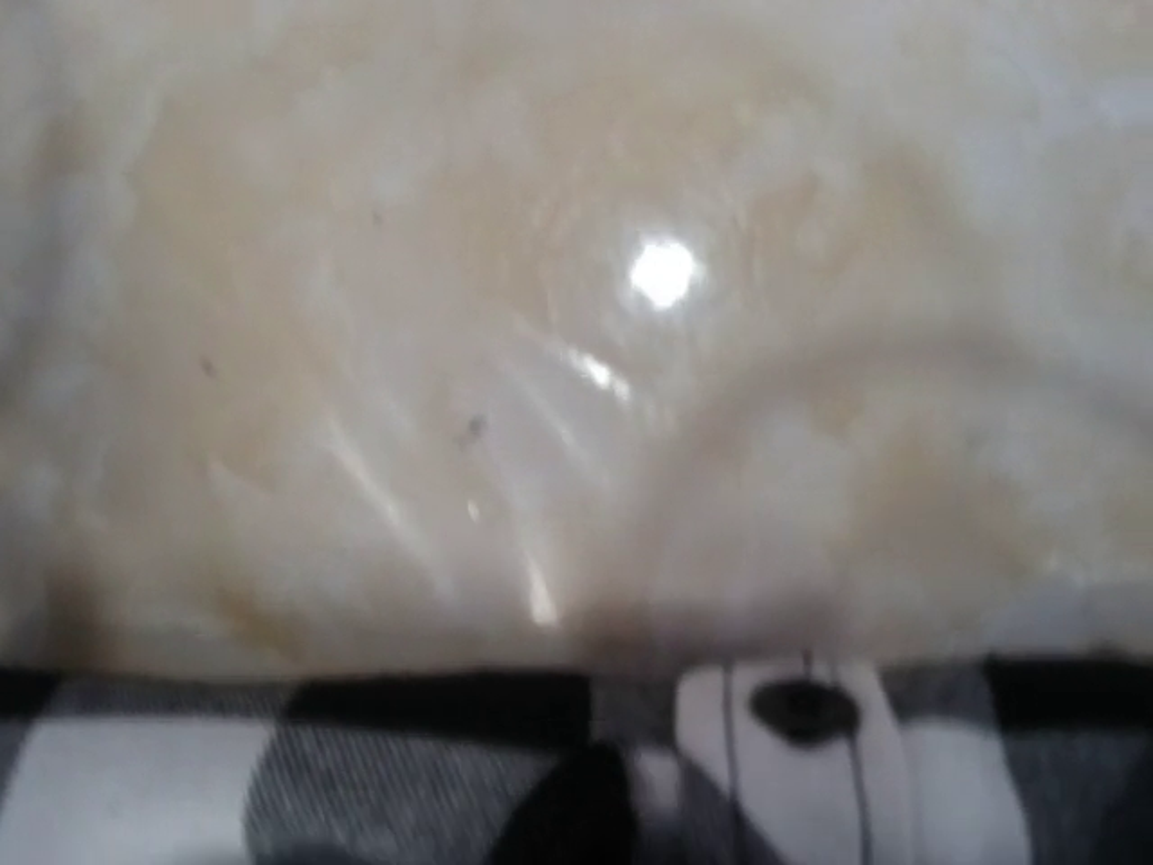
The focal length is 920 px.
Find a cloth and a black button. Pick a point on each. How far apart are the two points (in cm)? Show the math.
Cloth: pixel (798, 761), depth ~ 9.6 cm
Black button: pixel (806, 712), depth ~ 10.1 cm
Gap across the image ~ 0.4 cm
Depth gap = 10.1 - 9.6 = 0.5 cm
Straight-line distance = sqrt(gap across the image**2 + depth gap**2) = sqrt(0.4**2 + 0.5**2) = 0.6 cm
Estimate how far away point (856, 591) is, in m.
0.130
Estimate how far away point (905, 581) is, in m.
0.129
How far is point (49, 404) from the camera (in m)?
0.147
